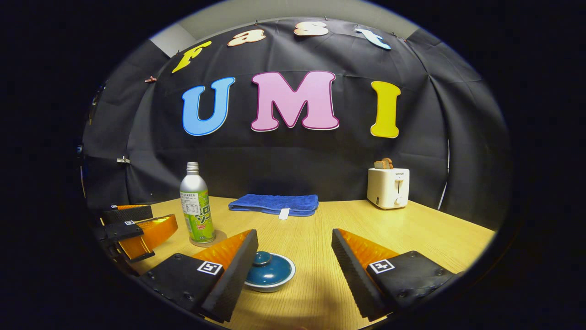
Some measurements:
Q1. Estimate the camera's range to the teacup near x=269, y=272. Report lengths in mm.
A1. About 119 mm.

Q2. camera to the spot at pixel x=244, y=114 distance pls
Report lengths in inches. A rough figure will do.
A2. About 23 in.

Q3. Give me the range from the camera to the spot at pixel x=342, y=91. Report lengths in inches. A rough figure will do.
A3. About 21 in.

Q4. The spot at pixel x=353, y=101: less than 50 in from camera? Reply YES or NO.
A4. YES.

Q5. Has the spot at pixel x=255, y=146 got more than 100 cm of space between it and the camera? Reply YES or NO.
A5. NO.

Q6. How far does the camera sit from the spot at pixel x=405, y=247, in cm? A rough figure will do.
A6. About 20 cm.

